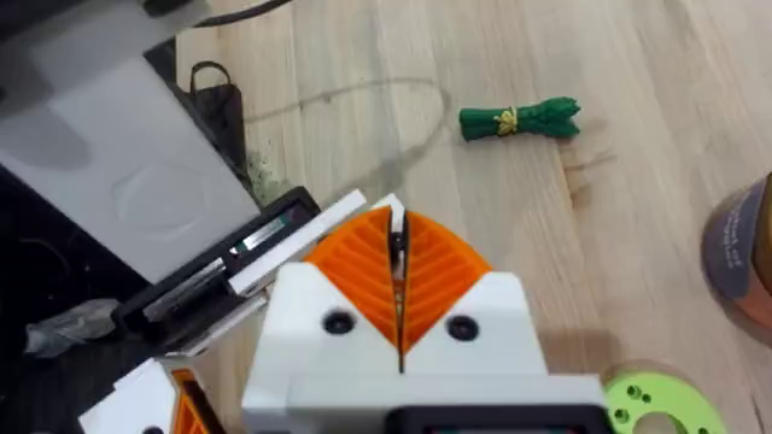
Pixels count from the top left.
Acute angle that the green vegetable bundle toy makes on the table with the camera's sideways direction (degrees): 2
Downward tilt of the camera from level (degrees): 75
